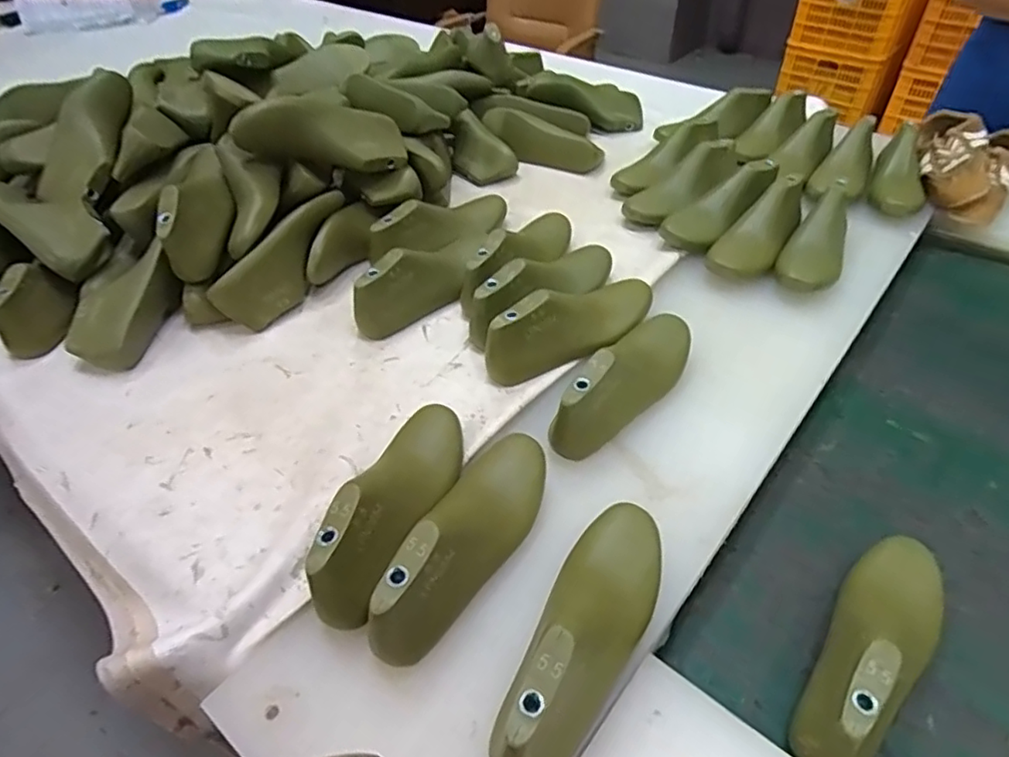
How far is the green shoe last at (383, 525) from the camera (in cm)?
54.1
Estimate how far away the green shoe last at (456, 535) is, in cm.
51.5
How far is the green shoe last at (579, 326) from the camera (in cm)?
72.1
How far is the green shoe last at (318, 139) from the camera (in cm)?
82.2
